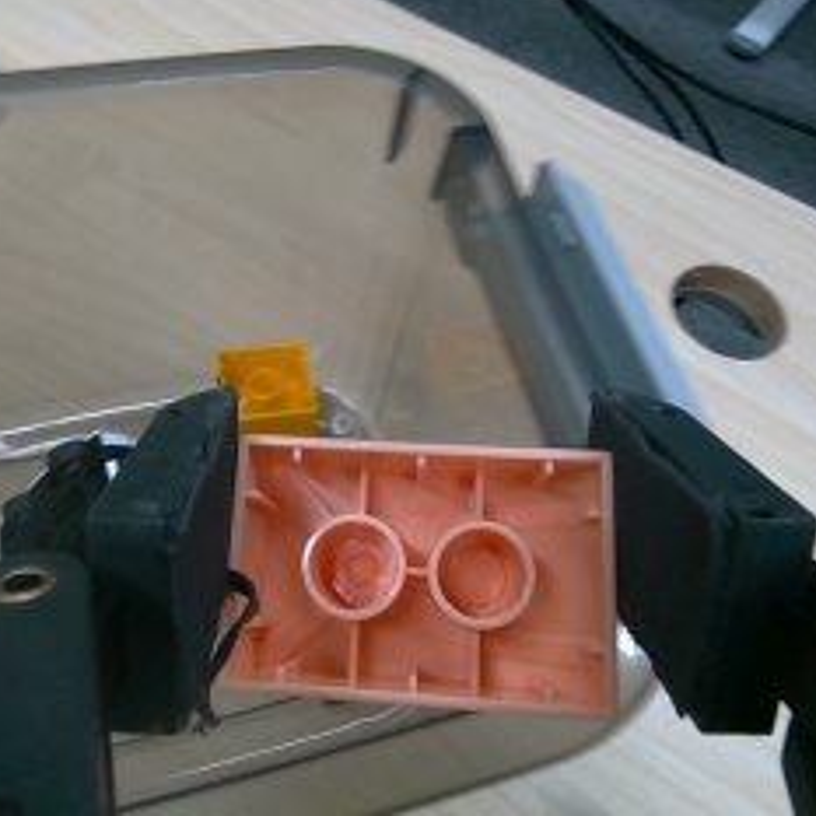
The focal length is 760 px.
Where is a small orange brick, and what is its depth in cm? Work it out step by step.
Position in the image: (267, 386)
Opposite edges: (225, 386), (316, 386)
Span in pixels = 316 - 225 = 91 px
Actual span: about 3.1 cm
Distance from the camera = focal length * actual span / span in pixels = 760 * 3.1 / 91 = 25.9 cm
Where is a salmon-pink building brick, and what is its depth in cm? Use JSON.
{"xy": [425, 576], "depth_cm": 8.9}
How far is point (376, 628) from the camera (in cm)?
9.1
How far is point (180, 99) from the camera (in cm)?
18.1
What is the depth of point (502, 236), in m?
0.17
